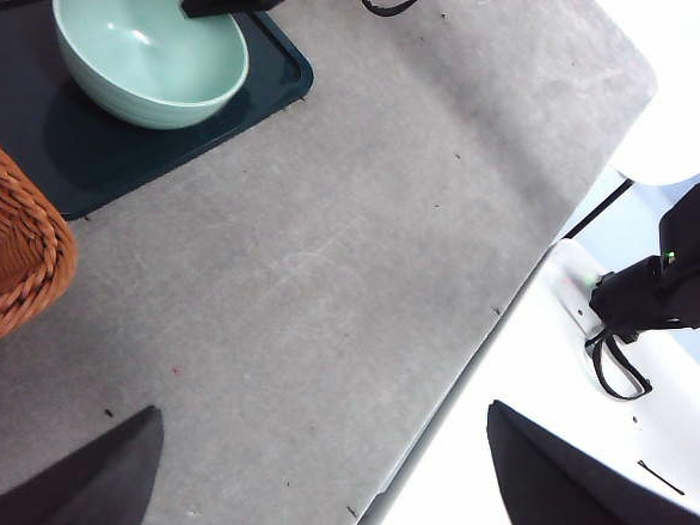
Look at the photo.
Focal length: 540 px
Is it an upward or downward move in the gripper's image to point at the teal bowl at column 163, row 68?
up
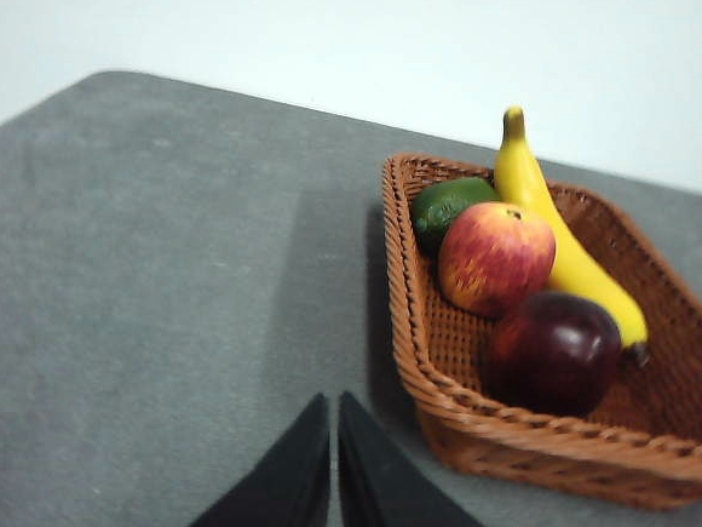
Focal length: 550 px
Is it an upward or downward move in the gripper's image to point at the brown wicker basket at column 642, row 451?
down
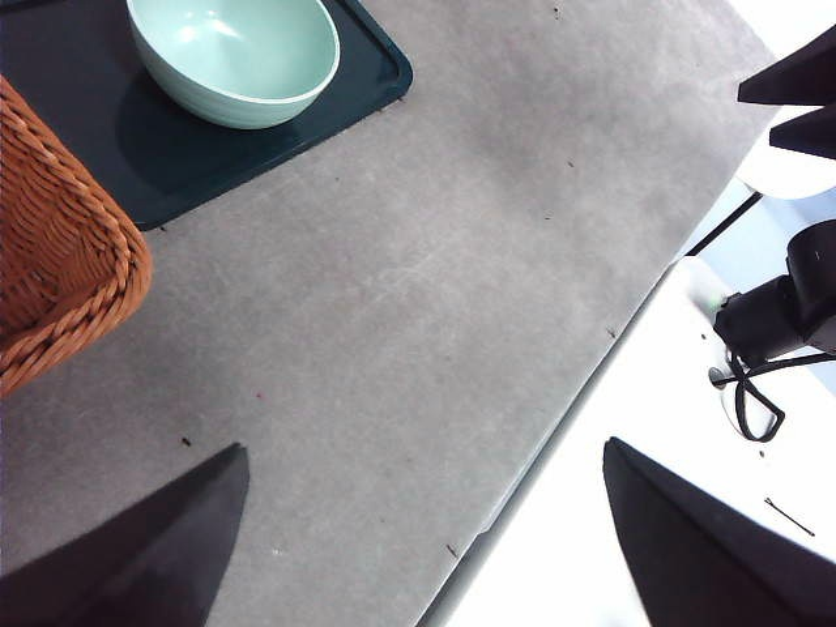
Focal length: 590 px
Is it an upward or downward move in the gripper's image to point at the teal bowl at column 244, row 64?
up
